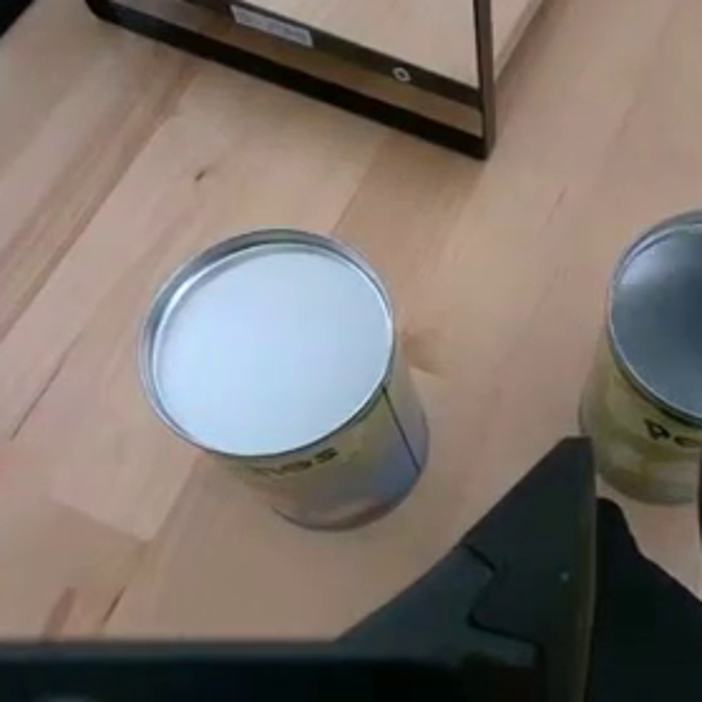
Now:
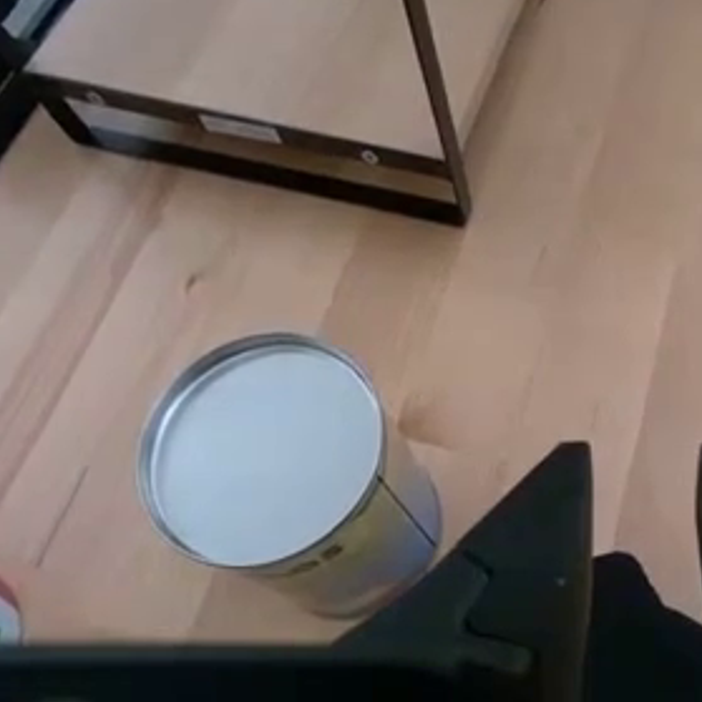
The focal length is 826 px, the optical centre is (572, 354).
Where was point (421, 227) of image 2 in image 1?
[440, 154]
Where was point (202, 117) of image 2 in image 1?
[233, 7]
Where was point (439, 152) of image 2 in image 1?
[474, 80]
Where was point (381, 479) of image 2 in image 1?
[384, 389]
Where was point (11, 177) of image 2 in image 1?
[24, 41]
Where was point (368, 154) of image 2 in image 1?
[400, 71]
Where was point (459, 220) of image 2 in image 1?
[480, 152]
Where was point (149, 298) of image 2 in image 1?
[156, 185]
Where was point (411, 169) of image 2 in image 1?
[441, 94]
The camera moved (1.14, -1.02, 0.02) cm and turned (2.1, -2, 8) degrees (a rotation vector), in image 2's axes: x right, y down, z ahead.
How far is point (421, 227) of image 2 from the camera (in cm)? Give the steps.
Same point in image 1: (440, 154)
Lens distortion: small
With the camera's turn undone = (440, 154) rotated by (-2.1, 2, -8) degrees = (446, 205)
Shift in x = 446 - 421 = 25 px
Pixels from centre = 446 - 572 = -126 px
Depth = (focal length × move right - pixels from centre × move ahead) / shift = (826 × 1.14 - (-126) × 0.02) / 25 = (941.64 - (-2.52)) / 25 = 944.16 / 25 = 37.8 cm
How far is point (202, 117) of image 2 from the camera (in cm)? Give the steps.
Same point in image 1: (233, 7)
Lens distortion: small
With the camera's turn undone = (233, 7) rotated by (-2.1, 2, -8) degrees = (229, 94)
Shift in x = 229 - 202 = 27 px
Pixels from centre = 229 - 572 = -343 px
Depth = (focal length × move right - pixels from centre × move ahead) / shift = (826 × 1.14 - (-343) × 0.02) / 27 = (941.64 - (-6.86)) / 27 = 948.5 / 27 = 35.1 cm
